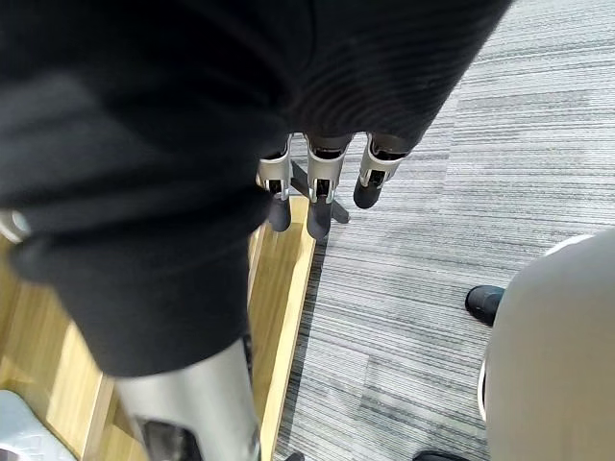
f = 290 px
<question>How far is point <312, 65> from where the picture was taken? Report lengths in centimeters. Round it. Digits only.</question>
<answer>6</answer>
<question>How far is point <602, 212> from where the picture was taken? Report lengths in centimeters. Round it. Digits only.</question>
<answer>45</answer>
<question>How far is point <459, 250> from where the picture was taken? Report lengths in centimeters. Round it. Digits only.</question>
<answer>53</answer>
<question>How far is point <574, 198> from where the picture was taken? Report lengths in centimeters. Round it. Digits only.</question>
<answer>47</answer>
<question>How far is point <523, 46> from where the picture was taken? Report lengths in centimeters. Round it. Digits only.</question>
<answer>55</answer>
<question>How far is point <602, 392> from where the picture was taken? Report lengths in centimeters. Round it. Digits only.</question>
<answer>11</answer>
